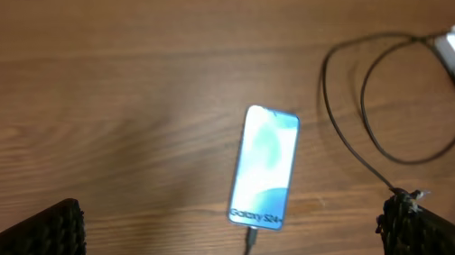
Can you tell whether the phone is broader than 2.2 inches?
Yes

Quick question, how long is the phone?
Approx. 6.2 inches

